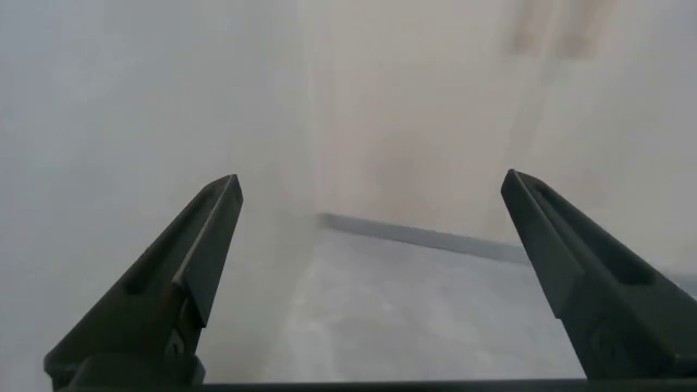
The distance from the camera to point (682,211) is 70.9cm.
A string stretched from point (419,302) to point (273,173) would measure 49.0cm.
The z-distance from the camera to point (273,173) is 66.8cm.
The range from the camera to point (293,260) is 82.3cm.
